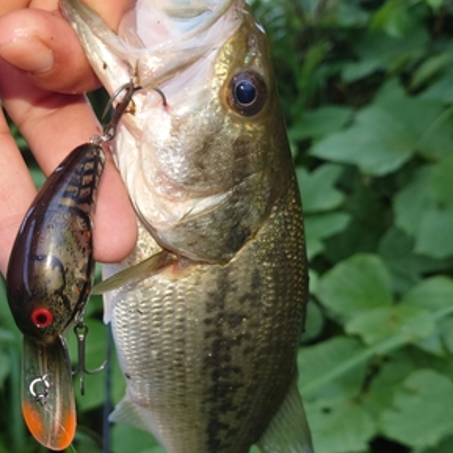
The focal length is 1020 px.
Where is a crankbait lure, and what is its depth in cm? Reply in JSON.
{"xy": [57, 284], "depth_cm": 23.5}
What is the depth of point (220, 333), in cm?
28.2
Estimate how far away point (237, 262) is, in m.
0.277
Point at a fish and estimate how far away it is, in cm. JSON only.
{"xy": [206, 243], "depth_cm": 27.5}
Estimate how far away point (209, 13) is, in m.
0.269
